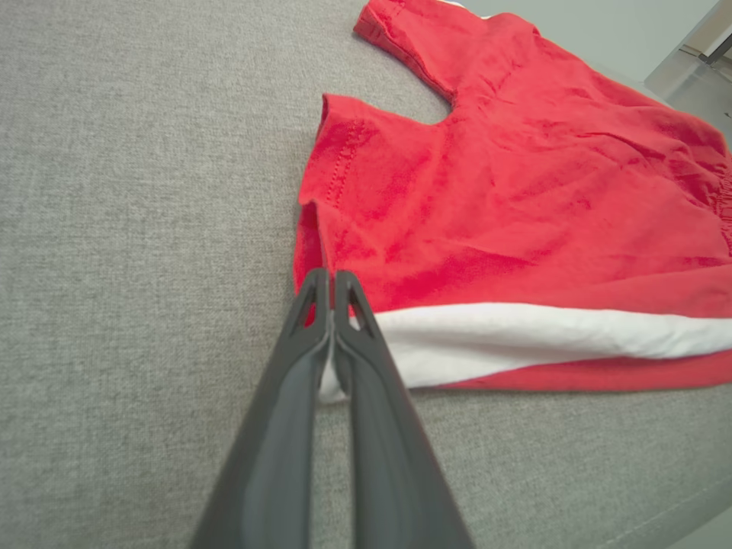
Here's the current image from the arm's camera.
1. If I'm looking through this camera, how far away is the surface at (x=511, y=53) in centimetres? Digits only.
28.8
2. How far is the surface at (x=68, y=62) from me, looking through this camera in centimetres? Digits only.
13.9
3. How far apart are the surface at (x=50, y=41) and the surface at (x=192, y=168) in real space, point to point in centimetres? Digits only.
9.6
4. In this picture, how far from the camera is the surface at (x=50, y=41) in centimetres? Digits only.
14.1
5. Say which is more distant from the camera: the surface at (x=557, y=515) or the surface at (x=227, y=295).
surface at (x=557, y=515)
